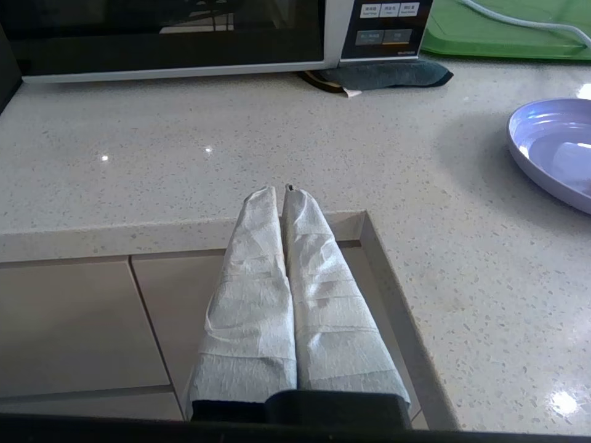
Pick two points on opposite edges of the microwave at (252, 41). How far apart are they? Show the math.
Actual size ≈ 48.4 cm
Edge pixels: (8, 41), (421, 41)
Size in the image = 421 - 8 = 413 px
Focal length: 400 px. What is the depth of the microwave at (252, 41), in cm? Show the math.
Distance from the camera = focal length × actual size / size in the image = 400 × 48.4 / 413 = 46.9 cm
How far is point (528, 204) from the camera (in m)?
0.35
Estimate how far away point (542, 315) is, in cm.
27.6
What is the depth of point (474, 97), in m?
0.49
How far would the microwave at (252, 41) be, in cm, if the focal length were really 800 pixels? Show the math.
Distance from the camera = focal length × actual size / size in the image = 800 × 48.4 / 413 = 93.8 cm
